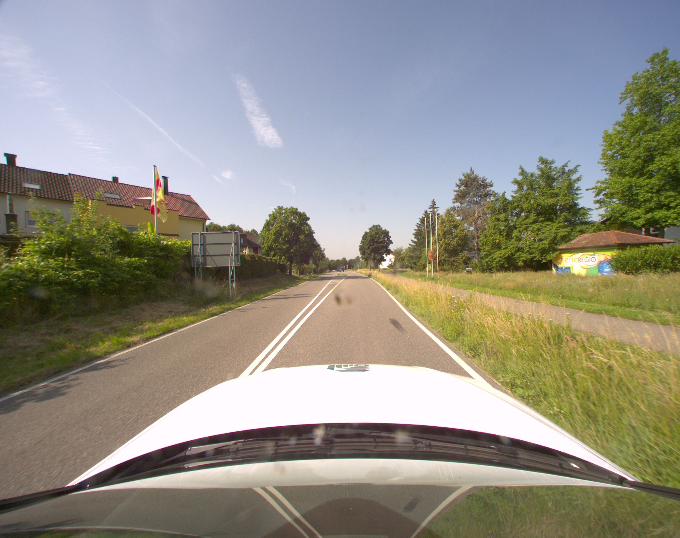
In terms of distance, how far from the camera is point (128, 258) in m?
10.9

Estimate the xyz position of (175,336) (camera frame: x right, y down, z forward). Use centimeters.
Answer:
(-411, 166, 648)

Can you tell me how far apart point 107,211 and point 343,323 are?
22130mm

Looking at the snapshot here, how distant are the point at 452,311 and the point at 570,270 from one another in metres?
20.8

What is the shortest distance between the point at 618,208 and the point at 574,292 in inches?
802

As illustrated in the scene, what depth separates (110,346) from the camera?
5.58 metres

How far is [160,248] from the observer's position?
1196 centimetres

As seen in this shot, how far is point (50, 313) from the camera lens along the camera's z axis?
22.5 feet

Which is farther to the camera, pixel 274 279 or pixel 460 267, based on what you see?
pixel 460 267

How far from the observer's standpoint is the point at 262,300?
46.2 ft

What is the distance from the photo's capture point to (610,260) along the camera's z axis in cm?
1611

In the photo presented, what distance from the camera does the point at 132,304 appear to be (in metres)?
9.32

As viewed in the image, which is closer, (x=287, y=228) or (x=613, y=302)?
(x=613, y=302)

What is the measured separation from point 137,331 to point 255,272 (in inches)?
677

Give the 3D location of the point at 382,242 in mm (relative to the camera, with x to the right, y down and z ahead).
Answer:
(8752, -5412, 51864)

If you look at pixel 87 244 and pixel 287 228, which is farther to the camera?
pixel 287 228

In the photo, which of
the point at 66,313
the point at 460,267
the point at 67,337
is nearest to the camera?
the point at 67,337

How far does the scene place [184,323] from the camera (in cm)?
790

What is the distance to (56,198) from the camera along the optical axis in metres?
22.2

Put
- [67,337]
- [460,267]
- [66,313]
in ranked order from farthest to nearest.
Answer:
1. [460,267]
2. [66,313]
3. [67,337]

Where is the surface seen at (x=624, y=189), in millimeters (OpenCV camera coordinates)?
(24111, -6633, 21051)

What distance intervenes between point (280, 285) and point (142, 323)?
16.7 meters

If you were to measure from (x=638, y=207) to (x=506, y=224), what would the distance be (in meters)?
9.82
